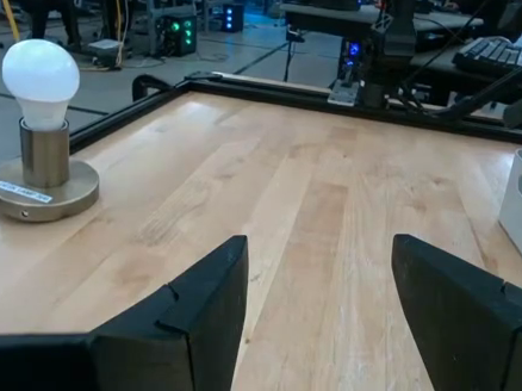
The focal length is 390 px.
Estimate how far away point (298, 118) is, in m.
0.701
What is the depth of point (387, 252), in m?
0.376
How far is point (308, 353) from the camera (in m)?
0.266
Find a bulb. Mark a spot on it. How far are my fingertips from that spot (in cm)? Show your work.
Where the fingertips would meet: at (319, 248), depth ≈ 11.0 cm
Bulb: at (39, 69), depth ≈ 32.1 cm
Forward = object depth − fingertip depth = 32.1 − 11.0 = 21.1 cm
Right of the fingertips ≈ -21.4 cm
Down from the fingertips ≈ -11.2 cm
Straight-line distance = √(forward² + right² + down²) = √(21.1² + (-21.4)² + (-11.2)²) = 32.1 cm
